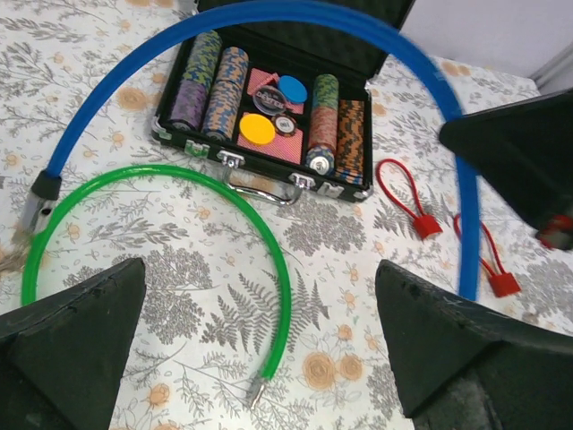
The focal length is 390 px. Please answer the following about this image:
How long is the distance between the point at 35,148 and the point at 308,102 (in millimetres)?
374

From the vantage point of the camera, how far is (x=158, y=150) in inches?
18.80

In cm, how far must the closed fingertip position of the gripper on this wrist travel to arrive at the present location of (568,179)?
15.1

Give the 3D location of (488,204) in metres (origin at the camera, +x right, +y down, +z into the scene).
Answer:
(0.337, -0.017, 0.665)

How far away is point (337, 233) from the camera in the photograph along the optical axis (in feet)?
1.72

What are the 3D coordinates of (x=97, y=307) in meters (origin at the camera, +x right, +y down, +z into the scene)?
(-0.053, 0.026, 0.103)

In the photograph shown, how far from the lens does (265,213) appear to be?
49.5 centimetres

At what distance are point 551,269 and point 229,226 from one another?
1.771 feet

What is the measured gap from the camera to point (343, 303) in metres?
0.48

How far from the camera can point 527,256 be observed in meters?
0.64

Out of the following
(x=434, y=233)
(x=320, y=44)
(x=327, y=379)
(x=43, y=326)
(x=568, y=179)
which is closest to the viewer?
(x=43, y=326)

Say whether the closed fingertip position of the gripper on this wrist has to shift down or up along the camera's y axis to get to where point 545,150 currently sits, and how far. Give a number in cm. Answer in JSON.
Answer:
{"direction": "up", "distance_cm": 5.2}

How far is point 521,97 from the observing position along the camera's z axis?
2.834 ft

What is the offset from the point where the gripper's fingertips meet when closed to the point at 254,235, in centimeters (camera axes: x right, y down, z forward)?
(-2.8, 0.5, 32.8)

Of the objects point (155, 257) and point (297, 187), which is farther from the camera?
point (297, 187)

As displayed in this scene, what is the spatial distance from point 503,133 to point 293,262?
0.31 m

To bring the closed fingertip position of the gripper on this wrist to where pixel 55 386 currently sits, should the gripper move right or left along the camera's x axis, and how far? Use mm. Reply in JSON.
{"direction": "left", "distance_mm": 40}

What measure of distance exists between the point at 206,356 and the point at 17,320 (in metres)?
0.34

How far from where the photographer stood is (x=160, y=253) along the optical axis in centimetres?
42.2

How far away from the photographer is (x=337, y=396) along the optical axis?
42.7cm

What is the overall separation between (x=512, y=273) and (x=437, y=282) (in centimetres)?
15.3

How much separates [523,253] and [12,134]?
746 millimetres

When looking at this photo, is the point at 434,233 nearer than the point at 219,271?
No

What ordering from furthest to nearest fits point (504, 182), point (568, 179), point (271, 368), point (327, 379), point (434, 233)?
point (434, 233), point (327, 379), point (271, 368), point (504, 182), point (568, 179)

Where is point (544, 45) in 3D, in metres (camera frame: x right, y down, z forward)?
(0.544, -0.359, 0.846)

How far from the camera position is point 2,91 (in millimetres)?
434

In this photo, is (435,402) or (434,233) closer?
(435,402)
